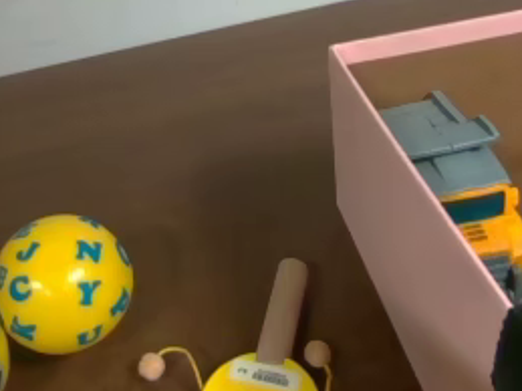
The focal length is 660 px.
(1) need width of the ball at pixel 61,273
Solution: 6.2 cm
